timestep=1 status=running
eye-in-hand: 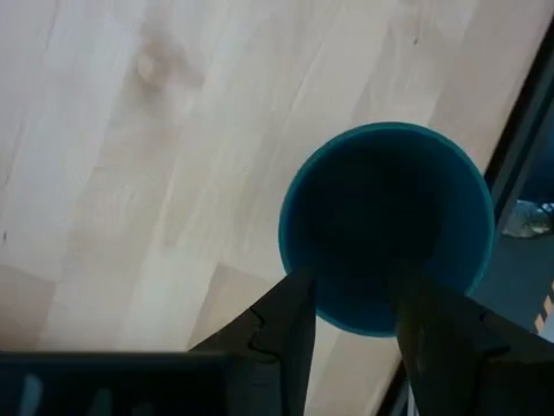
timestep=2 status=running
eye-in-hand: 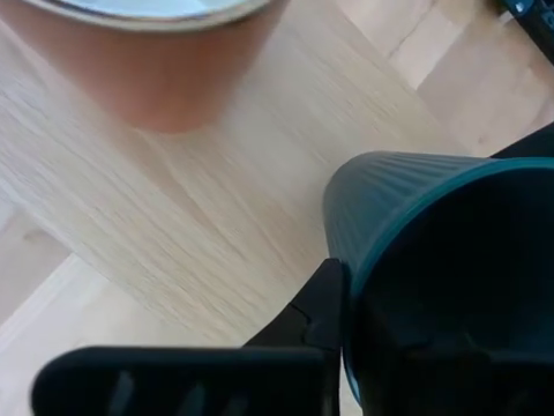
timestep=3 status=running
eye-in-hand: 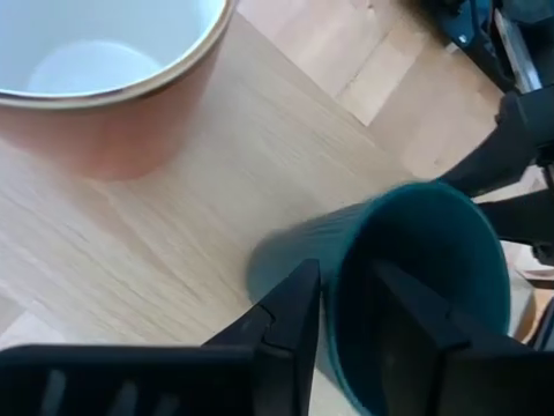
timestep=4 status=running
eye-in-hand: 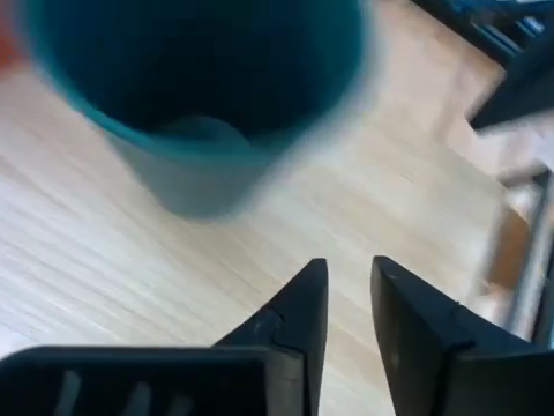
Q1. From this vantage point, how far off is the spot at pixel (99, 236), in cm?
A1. It's about 17.0 cm away.

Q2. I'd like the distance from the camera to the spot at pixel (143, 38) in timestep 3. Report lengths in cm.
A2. Close to 21.5 cm.

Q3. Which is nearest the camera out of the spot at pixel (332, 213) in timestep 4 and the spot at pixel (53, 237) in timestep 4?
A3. The spot at pixel (53, 237) in timestep 4 is the nearer one.

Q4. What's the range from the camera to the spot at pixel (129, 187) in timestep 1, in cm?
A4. About 24.3 cm.

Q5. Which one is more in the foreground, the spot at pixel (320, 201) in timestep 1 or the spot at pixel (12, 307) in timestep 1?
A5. I'd say the spot at pixel (320, 201) in timestep 1.

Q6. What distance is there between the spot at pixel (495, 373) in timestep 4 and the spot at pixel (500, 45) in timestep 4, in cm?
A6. ~53.2 cm

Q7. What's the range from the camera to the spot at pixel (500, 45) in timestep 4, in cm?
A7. Close to 44.9 cm.

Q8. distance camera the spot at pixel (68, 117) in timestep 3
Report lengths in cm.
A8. Its depth is about 9.2 cm.

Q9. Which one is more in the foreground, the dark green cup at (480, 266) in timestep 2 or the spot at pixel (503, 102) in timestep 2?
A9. The nearer one is the dark green cup at (480, 266) in timestep 2.

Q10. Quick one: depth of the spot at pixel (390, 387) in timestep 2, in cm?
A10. Estimated at 6.4 cm.

